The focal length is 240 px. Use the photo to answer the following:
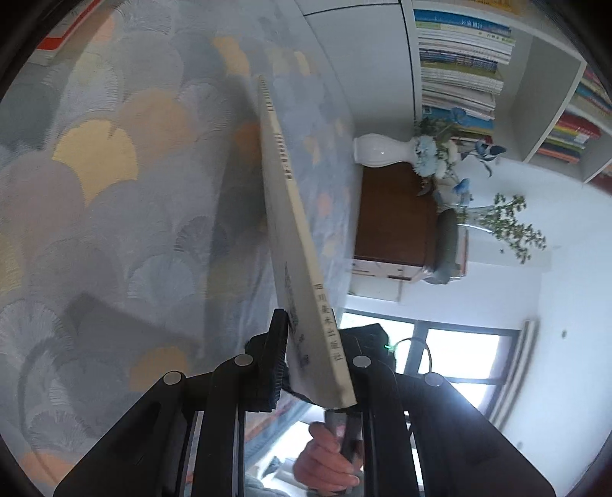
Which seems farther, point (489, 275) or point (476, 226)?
point (489, 275)

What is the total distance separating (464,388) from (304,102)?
8.030 ft

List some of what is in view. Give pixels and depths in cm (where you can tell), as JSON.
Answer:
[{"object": "red-edged book", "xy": [57, 38]}, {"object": "table", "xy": [159, 223], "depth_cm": 11.6}, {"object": "brown cabinet", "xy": [394, 214], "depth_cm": 64.0}, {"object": "patterned tablecloth", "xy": [100, 161]}, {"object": "window", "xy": [471, 363]}, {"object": "thin white picture book", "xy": [295, 245]}]

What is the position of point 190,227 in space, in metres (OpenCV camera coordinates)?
(-0.074, -0.018, 0.139)

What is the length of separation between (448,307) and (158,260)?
1.954 metres

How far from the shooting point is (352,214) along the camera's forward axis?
0.571 metres

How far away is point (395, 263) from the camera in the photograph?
63.5cm

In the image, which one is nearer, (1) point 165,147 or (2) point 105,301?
(2) point 105,301

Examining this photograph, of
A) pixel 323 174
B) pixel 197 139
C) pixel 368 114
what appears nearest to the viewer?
pixel 197 139

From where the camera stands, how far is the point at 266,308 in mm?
239

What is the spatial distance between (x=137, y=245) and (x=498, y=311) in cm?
214.9

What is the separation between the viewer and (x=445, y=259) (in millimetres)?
594

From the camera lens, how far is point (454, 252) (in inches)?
23.08

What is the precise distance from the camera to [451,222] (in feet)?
1.968

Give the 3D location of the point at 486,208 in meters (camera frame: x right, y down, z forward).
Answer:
(0.719, -0.188, 0.711)

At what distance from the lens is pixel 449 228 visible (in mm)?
596

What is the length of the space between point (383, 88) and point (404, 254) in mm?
442

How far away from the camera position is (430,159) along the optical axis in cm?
47.0
